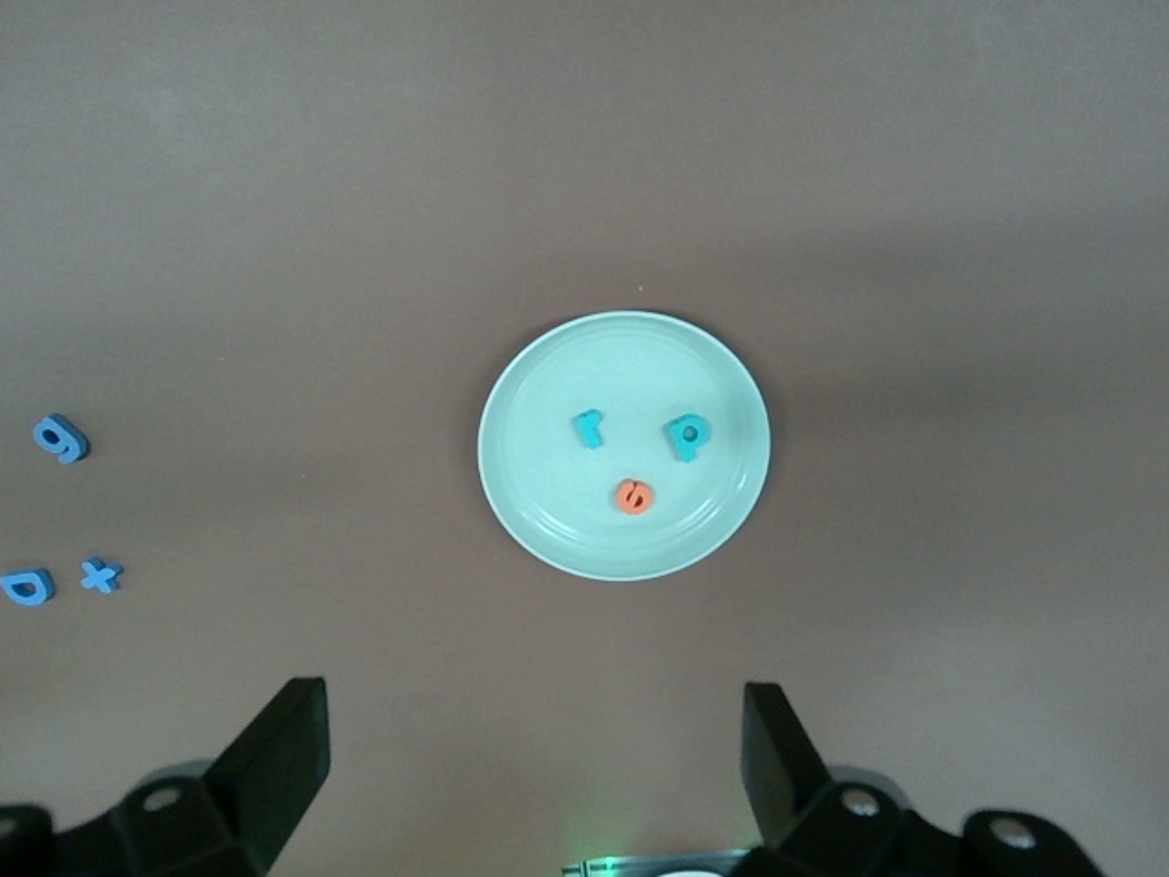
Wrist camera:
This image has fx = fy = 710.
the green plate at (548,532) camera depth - 51.8 centimeters
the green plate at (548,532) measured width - 19.8 centimeters
